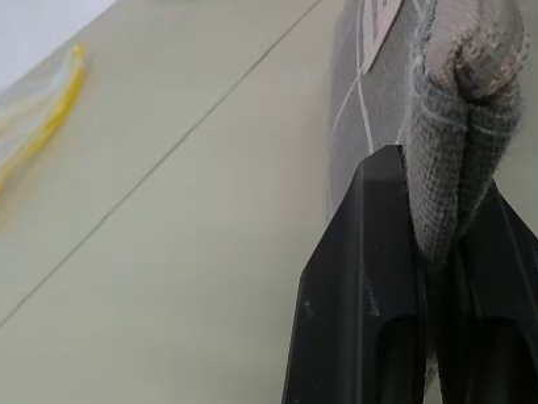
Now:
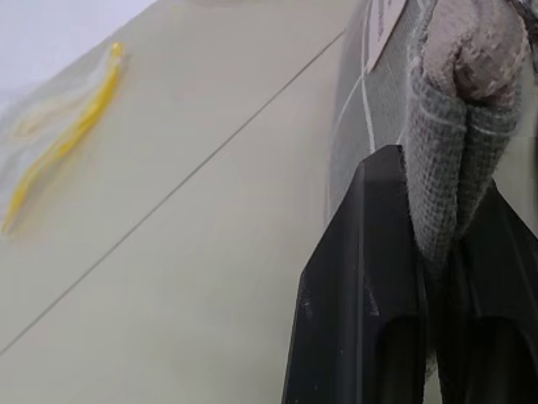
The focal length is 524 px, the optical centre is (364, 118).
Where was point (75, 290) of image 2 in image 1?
[58, 271]
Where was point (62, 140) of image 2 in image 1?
[31, 140]
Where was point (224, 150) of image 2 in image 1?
[191, 136]
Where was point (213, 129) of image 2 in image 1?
[179, 118]
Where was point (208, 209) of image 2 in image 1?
[179, 188]
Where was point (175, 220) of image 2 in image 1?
[149, 201]
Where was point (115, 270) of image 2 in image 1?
[94, 250]
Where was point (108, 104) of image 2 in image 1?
[74, 103]
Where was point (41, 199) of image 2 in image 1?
[15, 196]
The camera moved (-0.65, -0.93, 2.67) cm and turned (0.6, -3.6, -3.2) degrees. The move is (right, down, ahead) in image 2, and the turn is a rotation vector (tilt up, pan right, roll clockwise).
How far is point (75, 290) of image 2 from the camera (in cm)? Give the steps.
Same point in image 1: (58, 271)
Lens distortion: small
Without the rotation = (58, 271) rotated by (-0.6, 3.6, 3.2) degrees = (92, 256)
Disparity in y = 256 - 290 = -34 px
Pixels from centre = 256 - 118 = 138 px
Depth = (focal length * move down - pixels from centre * move ahead) / disparity = (524 * (-0.93) - 138 * 2.67) / (-34) = (-487.32 - 368.46) / (-34) = -855.78 / (-34) = 25.2 cm
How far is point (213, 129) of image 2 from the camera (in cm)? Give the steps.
Same point in image 1: (179, 118)
Lens distortion: small
Without the rotation = (179, 118) rotated by (-0.6, 3.6, 3.2) degrees = (215, 114)
Disparity in y = 114 - 129 = -15 px
Pixels from centre = 114 - 118 = -4 px
Depth = (focal length * move down - pixels from centre * move ahead) / disparity = (524 * (-0.93) - (-4) * 2.67) / (-15) = (-487.32 - (-10.68)) / (-15) = -476.64 / (-15) = 31.8 cm
